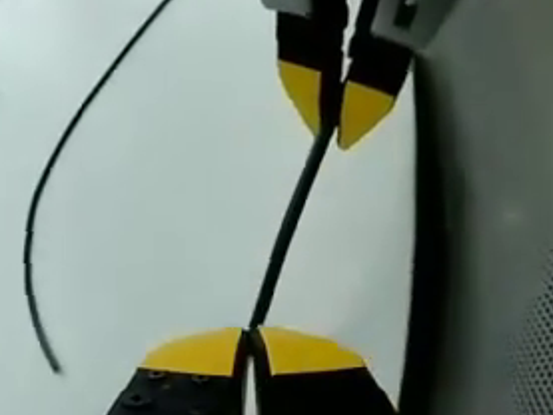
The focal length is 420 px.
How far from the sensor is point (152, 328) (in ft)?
0.890

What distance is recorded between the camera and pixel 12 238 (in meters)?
0.362

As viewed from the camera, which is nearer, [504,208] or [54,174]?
[504,208]

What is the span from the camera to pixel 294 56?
15.5 cm

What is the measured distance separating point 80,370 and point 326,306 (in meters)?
0.188

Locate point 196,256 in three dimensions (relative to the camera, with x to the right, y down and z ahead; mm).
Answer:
(-53, 34, 282)

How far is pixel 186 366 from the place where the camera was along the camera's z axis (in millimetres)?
96

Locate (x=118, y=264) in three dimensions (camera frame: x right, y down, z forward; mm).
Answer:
(-118, 46, 303)

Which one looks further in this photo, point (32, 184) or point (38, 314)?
point (32, 184)

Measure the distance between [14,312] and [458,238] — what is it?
0.358 meters

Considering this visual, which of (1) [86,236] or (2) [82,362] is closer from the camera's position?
(2) [82,362]

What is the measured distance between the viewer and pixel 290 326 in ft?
0.794

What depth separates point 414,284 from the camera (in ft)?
0.752

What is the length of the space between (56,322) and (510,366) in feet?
1.040

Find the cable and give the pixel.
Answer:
(290, 226)

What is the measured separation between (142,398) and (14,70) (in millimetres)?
621

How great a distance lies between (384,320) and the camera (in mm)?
225

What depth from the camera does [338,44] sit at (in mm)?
153
